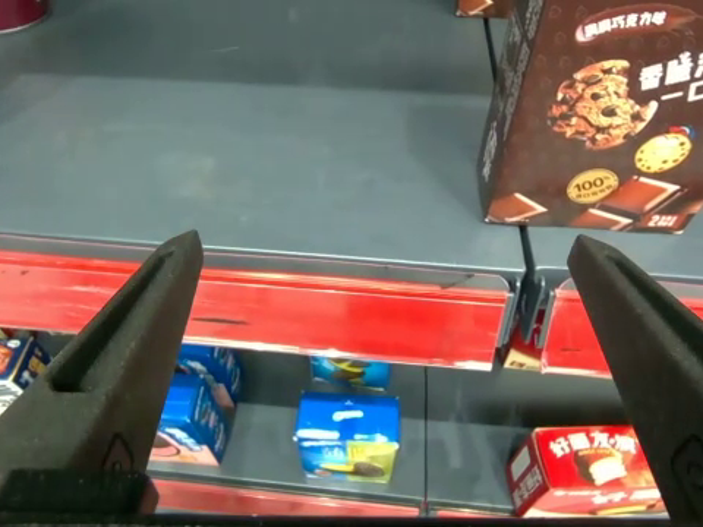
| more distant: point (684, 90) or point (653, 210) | point (653, 210) |
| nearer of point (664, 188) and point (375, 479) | point (664, 188) |
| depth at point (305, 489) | 540 mm |
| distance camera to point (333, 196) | 239 mm |
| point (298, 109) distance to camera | 289 mm |
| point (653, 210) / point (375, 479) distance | 436 mm |
